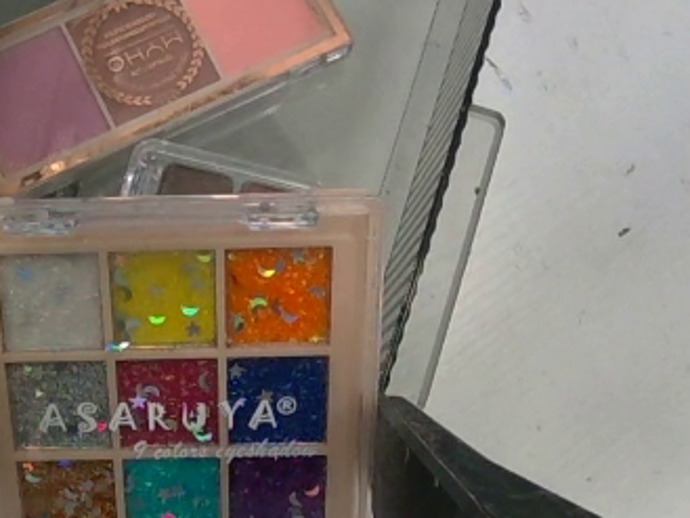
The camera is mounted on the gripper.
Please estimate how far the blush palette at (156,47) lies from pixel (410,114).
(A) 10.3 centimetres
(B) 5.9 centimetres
A

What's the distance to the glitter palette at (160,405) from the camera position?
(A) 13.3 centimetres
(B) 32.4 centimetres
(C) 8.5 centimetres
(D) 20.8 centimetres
A

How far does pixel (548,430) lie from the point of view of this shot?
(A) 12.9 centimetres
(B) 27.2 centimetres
B

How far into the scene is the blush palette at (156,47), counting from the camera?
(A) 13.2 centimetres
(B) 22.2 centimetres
B

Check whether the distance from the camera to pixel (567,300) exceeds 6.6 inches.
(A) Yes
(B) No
A

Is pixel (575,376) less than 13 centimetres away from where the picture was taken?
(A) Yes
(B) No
B

